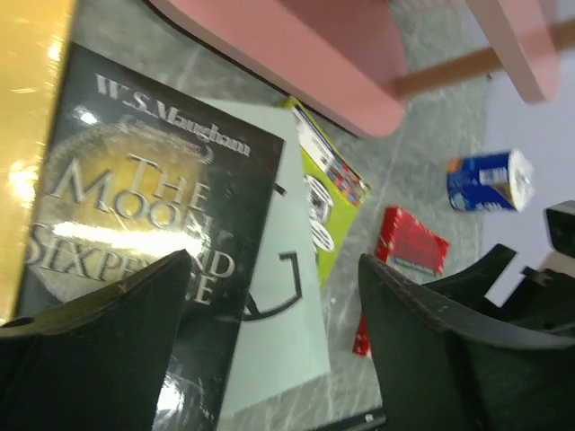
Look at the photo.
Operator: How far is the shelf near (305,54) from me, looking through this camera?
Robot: 12.9in
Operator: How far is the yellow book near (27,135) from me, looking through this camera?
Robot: 6.4in
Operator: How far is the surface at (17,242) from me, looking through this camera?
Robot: 6.2in
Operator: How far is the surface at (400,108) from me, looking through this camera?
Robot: 17.9in
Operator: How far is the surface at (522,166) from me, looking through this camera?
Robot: 23.7in
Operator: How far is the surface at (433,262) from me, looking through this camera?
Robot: 20.1in
